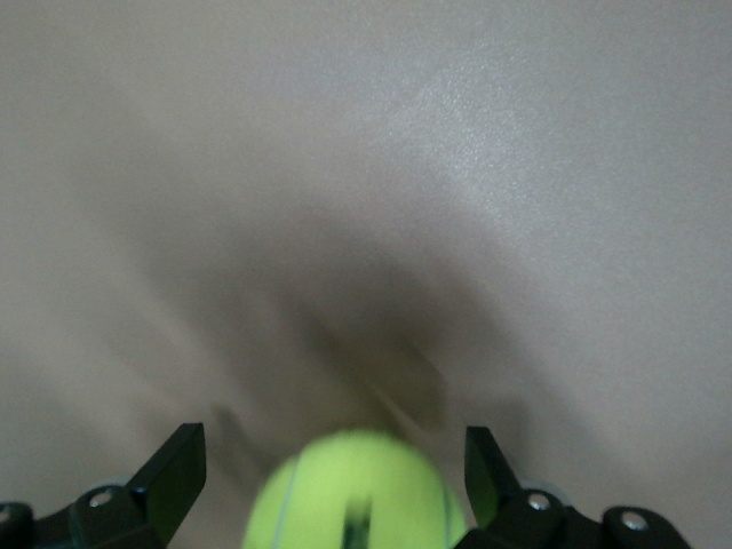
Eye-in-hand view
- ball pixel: (355, 498)
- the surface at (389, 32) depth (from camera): 0.137 m
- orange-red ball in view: 0
